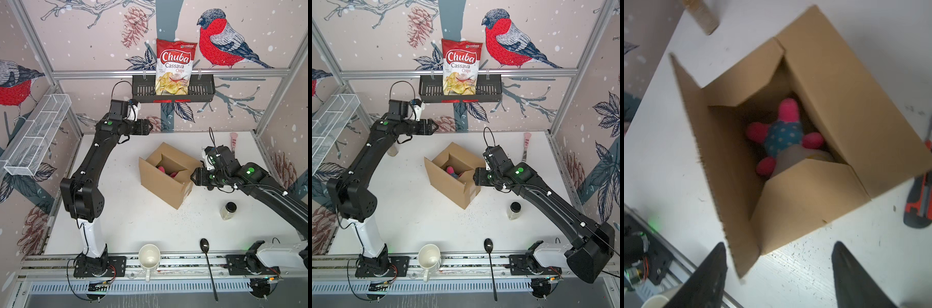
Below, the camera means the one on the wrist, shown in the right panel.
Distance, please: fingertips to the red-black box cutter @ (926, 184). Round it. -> 0.31 m.
